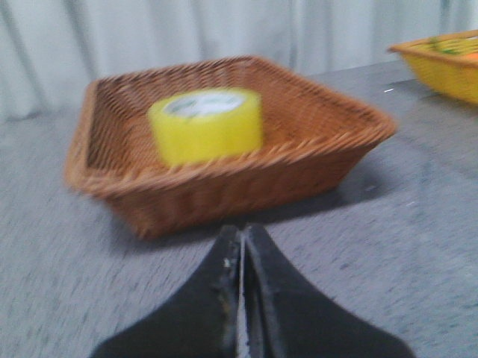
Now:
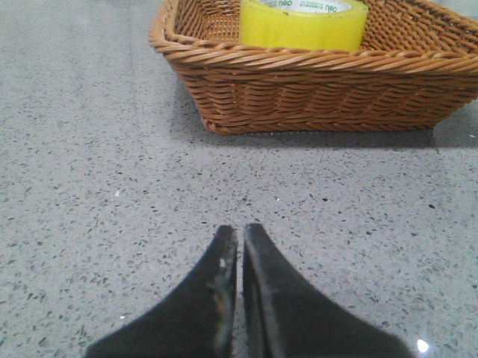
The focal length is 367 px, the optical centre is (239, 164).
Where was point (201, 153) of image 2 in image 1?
[136, 261]
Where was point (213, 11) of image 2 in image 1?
[130, 115]
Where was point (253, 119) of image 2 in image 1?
[180, 219]
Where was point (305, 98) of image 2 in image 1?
[220, 193]
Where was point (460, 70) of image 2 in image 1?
[334, 148]
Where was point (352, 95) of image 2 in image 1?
[258, 183]
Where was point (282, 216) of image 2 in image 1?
hidden
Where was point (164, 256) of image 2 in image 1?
out of view
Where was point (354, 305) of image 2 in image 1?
out of view
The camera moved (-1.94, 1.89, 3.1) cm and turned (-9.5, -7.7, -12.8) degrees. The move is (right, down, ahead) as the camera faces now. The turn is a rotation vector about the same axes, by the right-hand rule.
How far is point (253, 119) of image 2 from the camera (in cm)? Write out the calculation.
In image 1: (180, 219)
Lens distortion: small
Corrected for the turn = (180, 219) rotated by (9.5, 7.7, 12.8) degrees = (226, 149)
Parallax in y = 149 − 119 = 30 px
Pixels from centre = 149 − 164 = -15 px
Depth = (focal length × move down − pixels from centre × move ahead) / parallax = (367 × 1.89 − (-15) × 3.1) / 30 = (693.63 − (-46.5)) / 30 = 740.13 / 30 = 24.7 cm
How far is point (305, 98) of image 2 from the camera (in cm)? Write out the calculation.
In image 1: (220, 193)
Lens distortion: small
Corrected for the turn = (220, 193) rotated by (9.5, 7.7, 12.8) degrees = (270, 133)
Parallax in x = 270 − 305 = -35 px
Pixels from centre = 270 − 239 = 31 px
Depth = (focal length × move right − pixels from centre × move ahead) / parallax = (367 × (-1.94) − 31 × 3.1) / (-35) = (-711.98 − 96.1) / (-35) = -808.08 / (-35) = 23.1 cm
